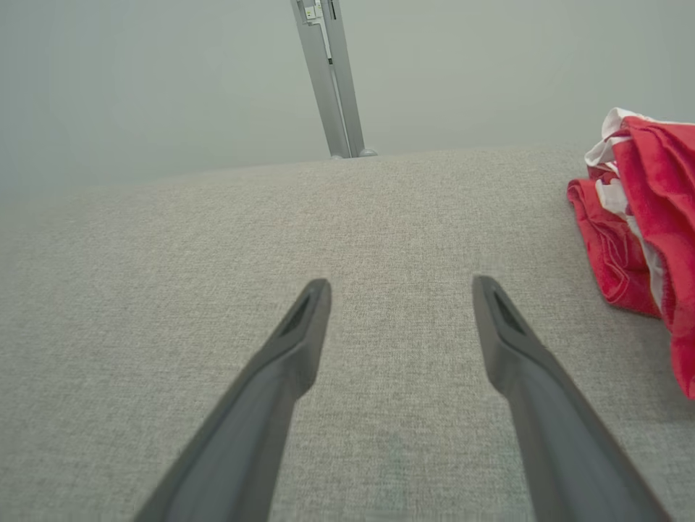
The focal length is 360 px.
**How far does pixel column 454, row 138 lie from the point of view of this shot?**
676 mm

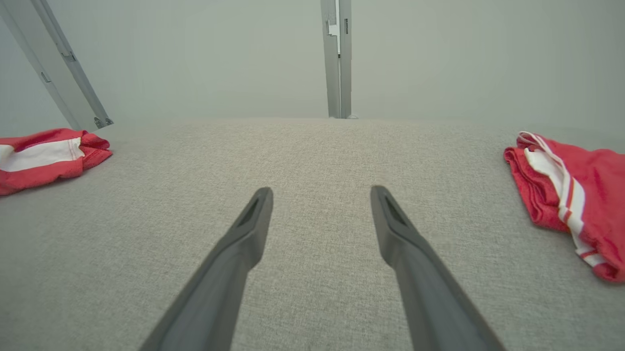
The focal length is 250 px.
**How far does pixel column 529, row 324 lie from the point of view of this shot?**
153 mm

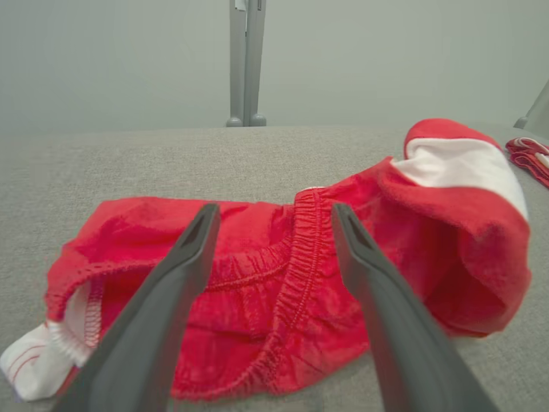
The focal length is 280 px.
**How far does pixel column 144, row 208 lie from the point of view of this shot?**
174 mm

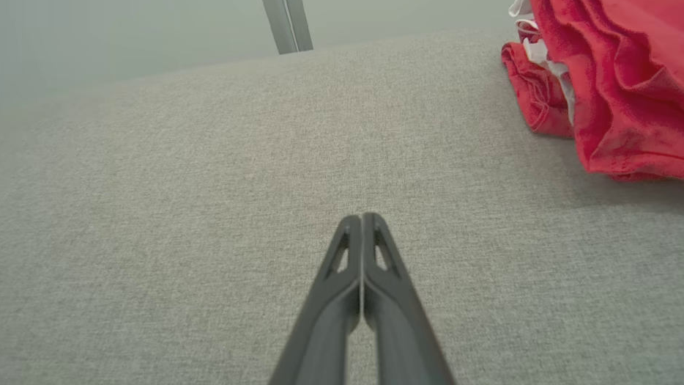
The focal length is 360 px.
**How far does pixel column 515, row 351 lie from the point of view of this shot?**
142 mm

